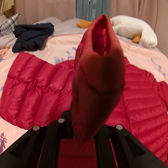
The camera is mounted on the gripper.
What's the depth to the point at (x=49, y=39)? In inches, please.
about 16.6in
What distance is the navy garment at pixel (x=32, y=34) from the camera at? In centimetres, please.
about 34.7cm
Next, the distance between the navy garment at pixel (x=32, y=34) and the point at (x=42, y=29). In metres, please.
about 0.069m
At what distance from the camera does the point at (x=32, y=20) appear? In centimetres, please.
about 73.2cm
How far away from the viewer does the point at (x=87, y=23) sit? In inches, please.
about 23.3in
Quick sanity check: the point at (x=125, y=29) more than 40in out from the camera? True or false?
false
